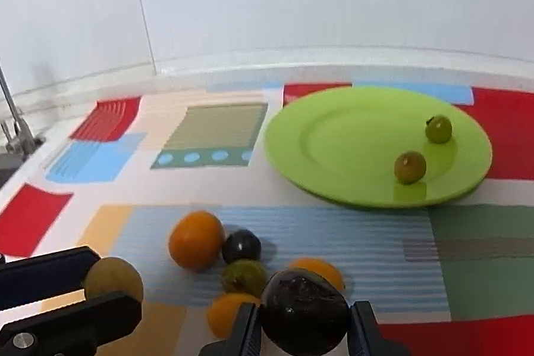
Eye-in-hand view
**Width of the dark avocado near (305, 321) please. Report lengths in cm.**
Something like 2.9cm.

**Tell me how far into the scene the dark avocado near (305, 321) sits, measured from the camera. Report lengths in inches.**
4.1in from the camera.

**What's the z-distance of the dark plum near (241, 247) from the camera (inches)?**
Around 9.2in.

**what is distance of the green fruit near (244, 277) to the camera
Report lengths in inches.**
It's 8.4in away.

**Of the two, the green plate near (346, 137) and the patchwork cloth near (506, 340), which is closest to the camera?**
The nearer one is the patchwork cloth.

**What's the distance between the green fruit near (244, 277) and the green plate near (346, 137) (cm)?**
Roughly 20.1cm in a straight line.

